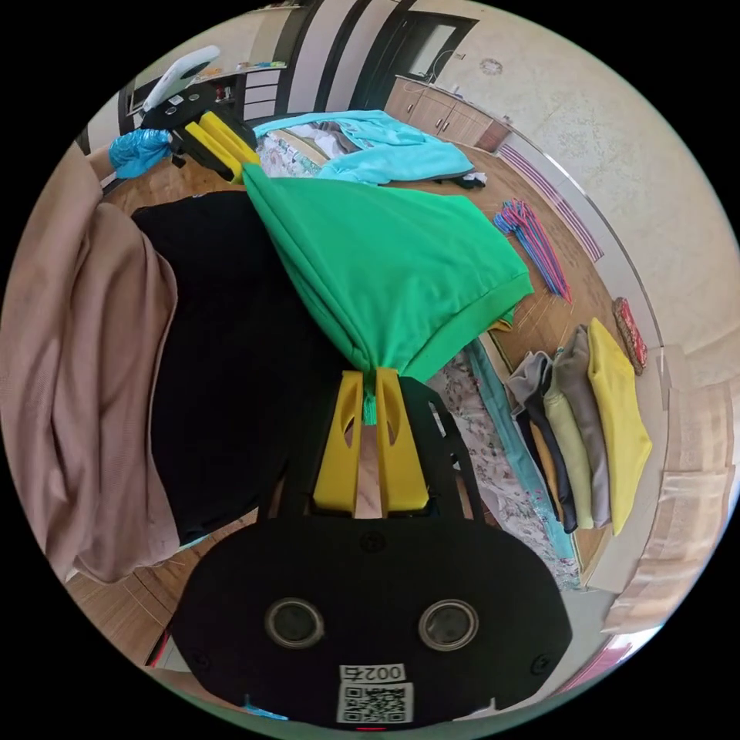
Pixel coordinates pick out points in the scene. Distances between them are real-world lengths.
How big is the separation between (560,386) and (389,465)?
283 millimetres

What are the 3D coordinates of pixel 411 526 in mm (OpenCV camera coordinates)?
(10, 39, 47)

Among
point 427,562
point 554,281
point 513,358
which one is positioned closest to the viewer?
point 427,562

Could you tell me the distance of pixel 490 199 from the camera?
1.820 feet

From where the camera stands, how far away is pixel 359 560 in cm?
4.0

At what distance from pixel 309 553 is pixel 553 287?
75.5 cm

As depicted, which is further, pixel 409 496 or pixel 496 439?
pixel 496 439

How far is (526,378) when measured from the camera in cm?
31.0

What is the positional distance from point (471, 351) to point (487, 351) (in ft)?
0.10

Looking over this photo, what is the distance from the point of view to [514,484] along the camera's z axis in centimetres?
42.1

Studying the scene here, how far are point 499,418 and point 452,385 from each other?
0.421 ft

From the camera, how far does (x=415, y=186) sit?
0.40 m

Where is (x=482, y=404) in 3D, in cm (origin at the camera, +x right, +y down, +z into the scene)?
(21.6, 5.6, 39.0)

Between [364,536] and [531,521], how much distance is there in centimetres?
71.9

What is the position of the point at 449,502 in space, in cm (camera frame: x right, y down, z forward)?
(2.4, 3.9, 5.8)

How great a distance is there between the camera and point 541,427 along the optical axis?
0.26 meters

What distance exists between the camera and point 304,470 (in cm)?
6.6

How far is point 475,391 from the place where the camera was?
0.40 meters

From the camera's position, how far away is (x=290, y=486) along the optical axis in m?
0.06

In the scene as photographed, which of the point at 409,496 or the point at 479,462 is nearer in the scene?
the point at 409,496

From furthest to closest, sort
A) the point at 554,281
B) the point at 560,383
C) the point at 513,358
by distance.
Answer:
the point at 554,281, the point at 513,358, the point at 560,383

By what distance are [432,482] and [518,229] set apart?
0.79 meters

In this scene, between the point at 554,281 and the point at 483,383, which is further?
the point at 554,281
